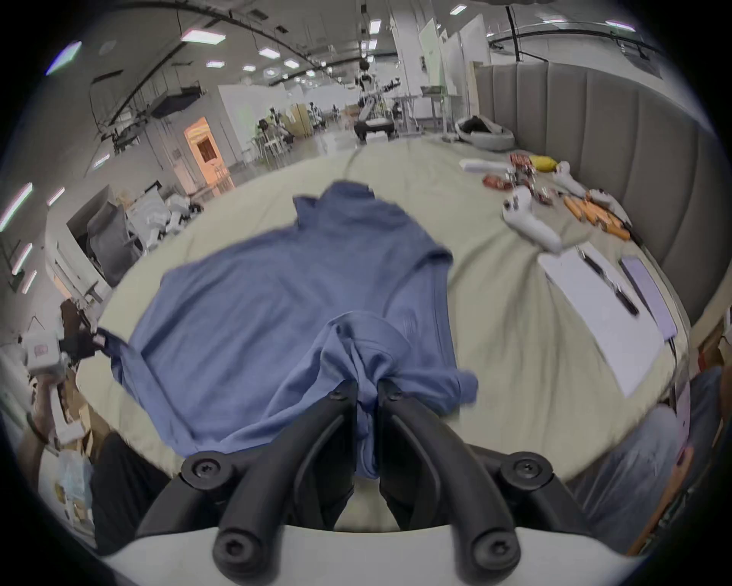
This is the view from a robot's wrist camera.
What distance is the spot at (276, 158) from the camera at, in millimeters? It's 4341 millimeters away.
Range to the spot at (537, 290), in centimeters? It's about 20.0 centimeters away.
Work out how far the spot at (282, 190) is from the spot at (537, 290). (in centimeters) approx 69.6 centimeters
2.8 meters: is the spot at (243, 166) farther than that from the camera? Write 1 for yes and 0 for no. 1
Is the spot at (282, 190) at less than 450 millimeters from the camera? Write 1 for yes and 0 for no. 0
